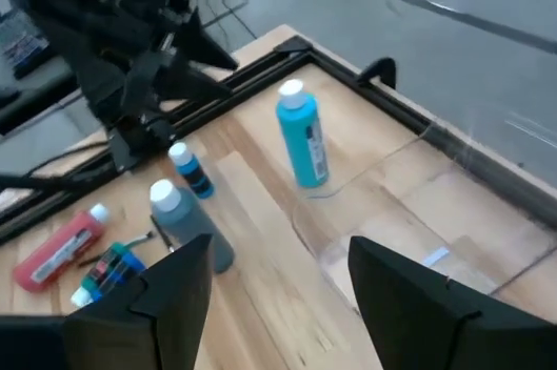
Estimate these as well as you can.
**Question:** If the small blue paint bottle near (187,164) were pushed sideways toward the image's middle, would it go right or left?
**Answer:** right

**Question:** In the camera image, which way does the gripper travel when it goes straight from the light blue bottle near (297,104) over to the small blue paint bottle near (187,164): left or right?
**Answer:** left

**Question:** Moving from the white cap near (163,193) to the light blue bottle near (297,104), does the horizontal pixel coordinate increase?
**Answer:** yes

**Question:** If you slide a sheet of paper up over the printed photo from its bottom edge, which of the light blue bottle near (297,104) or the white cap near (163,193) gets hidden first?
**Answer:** the white cap

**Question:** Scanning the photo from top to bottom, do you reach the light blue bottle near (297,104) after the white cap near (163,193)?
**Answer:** no

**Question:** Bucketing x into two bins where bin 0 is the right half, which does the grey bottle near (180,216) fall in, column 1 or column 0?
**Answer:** column 1

